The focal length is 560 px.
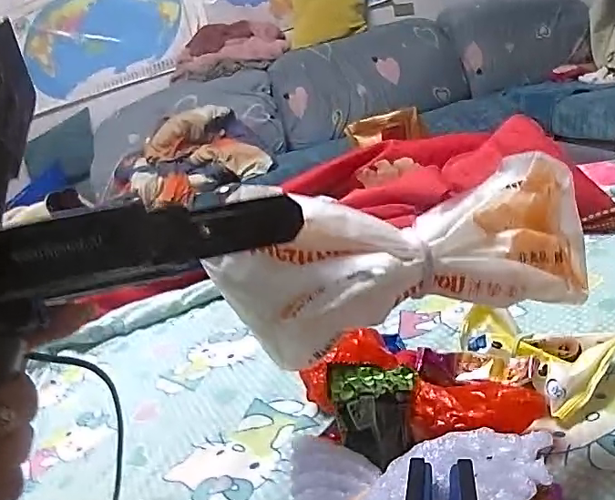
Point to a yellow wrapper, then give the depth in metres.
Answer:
[571, 371], 0.295 metres

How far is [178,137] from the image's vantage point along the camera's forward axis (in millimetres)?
2275

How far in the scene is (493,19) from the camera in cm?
270.2

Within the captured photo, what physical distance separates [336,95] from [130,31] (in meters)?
1.19

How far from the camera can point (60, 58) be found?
273.6 centimetres

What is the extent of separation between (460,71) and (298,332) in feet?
9.11

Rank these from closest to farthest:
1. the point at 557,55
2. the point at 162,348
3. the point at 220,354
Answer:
the point at 220,354
the point at 162,348
the point at 557,55

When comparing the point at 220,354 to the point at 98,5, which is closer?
the point at 220,354

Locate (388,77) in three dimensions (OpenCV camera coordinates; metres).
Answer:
(0.361, -0.846, 2.630)

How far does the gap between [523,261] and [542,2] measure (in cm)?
311.4

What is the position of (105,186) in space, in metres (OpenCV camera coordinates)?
(-0.911, -0.303, 2.385)

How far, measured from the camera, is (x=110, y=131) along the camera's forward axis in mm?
2635

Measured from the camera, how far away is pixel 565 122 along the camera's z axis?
197.7 cm

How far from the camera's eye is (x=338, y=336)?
213mm

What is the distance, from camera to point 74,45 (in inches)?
107.40

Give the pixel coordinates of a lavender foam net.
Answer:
(333, 489)

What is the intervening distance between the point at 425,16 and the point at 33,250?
3176 millimetres

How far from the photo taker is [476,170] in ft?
2.04

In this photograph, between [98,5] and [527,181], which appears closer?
[527,181]
